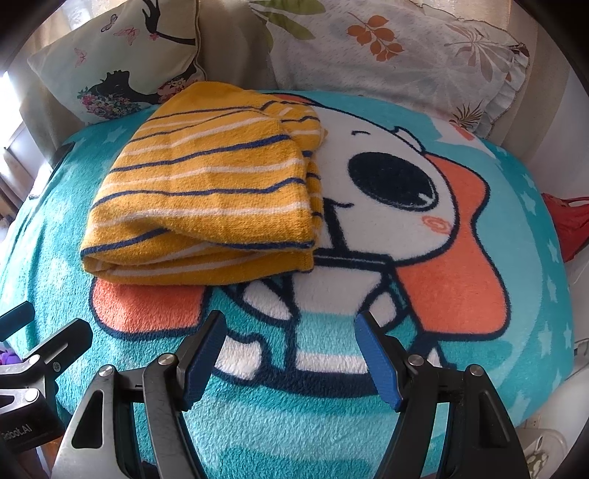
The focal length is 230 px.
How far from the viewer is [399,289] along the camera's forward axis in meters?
0.17

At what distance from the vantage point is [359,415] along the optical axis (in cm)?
12.5

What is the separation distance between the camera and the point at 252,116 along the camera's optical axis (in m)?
0.15

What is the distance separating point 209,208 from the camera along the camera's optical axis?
12.0cm

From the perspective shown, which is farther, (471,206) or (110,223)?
(471,206)

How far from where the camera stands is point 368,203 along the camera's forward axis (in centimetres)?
20.5

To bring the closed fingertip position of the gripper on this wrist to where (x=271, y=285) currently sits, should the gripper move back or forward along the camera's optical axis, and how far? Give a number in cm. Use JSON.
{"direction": "forward", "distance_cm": 3.9}

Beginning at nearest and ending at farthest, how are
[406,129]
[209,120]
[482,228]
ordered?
[209,120], [482,228], [406,129]

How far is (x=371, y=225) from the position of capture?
0.636 ft

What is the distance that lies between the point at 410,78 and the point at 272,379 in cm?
42.7

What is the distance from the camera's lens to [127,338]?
141mm

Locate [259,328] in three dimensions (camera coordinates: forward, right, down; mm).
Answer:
(154, -23, 54)

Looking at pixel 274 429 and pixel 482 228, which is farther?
pixel 482 228

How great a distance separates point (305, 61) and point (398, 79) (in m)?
0.15

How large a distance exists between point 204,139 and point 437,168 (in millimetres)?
274

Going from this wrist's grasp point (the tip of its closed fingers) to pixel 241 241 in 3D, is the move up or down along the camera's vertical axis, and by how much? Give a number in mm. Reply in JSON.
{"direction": "up", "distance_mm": 43}

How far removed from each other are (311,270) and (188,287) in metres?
0.10

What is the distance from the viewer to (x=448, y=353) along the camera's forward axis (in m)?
0.14

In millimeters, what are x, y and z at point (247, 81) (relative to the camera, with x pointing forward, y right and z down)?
(335, -83, -326)

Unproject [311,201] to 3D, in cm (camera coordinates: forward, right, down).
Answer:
(15.3, 1.4, -3.5)

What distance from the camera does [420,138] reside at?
26.5cm

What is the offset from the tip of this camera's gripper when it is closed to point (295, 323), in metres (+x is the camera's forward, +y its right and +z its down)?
(0.027, 0.002, 0.014)

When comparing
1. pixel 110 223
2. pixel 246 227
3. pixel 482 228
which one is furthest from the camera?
pixel 482 228

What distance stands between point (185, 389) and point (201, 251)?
0.10 m

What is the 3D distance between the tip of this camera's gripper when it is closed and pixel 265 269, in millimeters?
44

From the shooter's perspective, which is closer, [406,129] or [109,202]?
[109,202]

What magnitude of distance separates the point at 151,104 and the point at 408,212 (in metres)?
0.46
